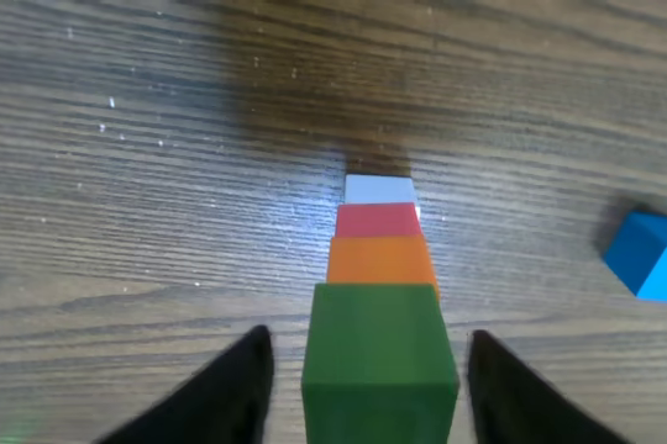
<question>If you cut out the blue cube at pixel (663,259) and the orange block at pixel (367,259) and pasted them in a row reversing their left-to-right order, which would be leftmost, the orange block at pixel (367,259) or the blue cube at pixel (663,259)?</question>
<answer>The blue cube</answer>
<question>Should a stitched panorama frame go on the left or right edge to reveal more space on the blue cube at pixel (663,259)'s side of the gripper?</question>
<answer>Right</answer>
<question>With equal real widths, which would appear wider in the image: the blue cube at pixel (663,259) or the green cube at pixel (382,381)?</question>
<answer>The green cube</answer>
